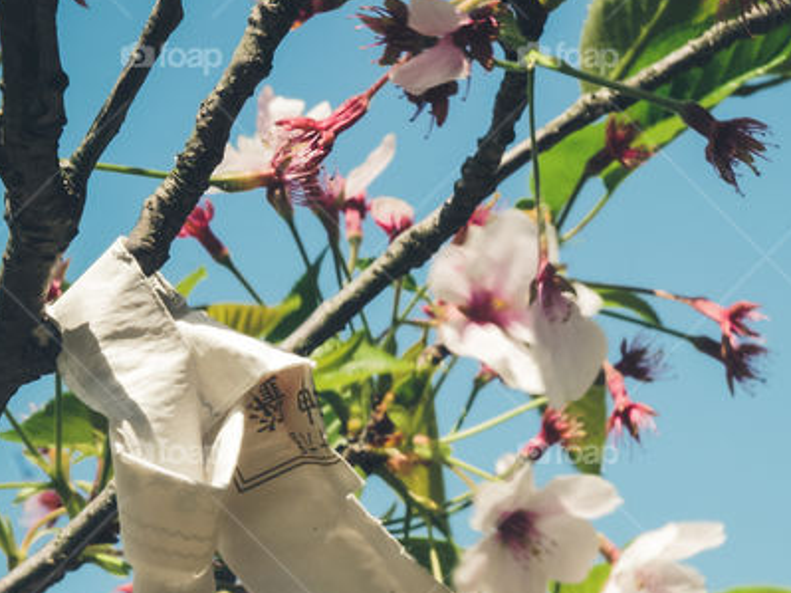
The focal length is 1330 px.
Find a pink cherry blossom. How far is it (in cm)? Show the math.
Position in the image: (516, 310)
Edges: (454, 244), (587, 387)
Apparent size = √((587 − 454)² + (387 − 244)²) = 195 px
Real size ≈ 3.8 cm
Distance = focal length × real size / apparent size = 1330 × 3.8 / 195 = 25.9 cm
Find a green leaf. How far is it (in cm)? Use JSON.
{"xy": [728, 74], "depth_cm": 30.2}
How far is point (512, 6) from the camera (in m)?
0.24
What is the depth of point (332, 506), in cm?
22.5
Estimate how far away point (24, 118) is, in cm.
21.6
